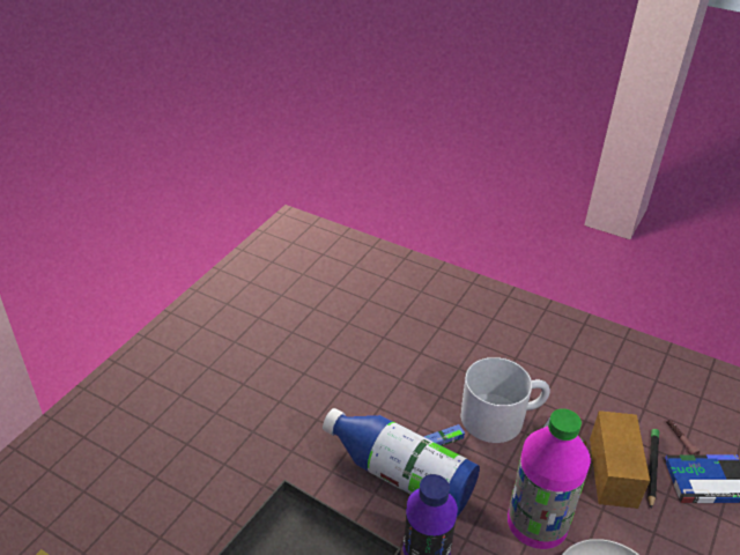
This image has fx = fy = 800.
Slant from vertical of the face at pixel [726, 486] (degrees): 90
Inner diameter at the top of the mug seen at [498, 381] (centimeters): 7.7
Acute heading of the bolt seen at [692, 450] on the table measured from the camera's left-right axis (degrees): 70
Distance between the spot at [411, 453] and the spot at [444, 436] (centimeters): 9.6
